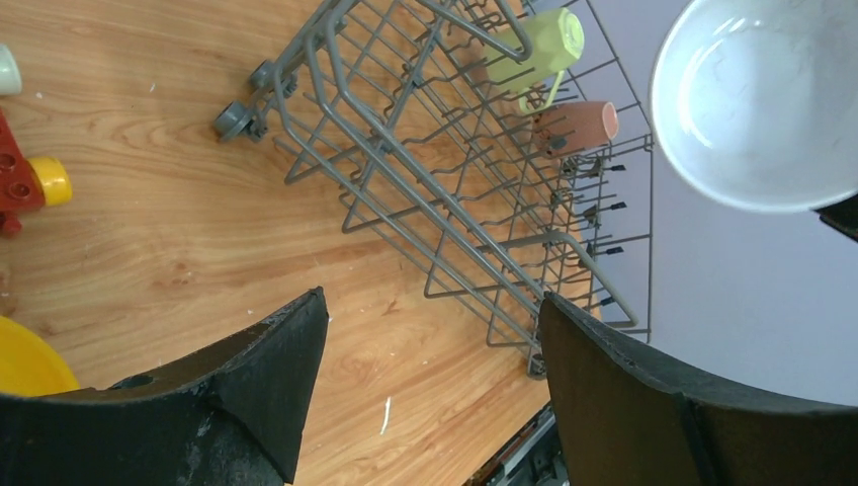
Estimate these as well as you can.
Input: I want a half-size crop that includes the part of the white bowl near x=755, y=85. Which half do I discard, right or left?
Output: left
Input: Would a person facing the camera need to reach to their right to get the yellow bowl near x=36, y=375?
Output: yes
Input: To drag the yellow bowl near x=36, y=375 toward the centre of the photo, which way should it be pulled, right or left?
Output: right
